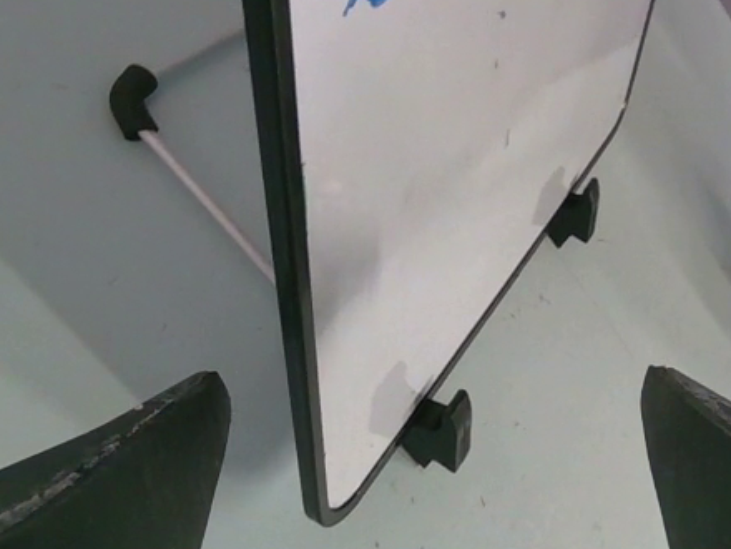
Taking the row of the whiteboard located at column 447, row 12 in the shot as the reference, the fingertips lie below it.
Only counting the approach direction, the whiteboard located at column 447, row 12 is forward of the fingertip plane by 7.3 centimeters.
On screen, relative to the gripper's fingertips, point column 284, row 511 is lower.
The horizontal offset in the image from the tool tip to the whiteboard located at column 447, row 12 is 0.3 centimeters right.
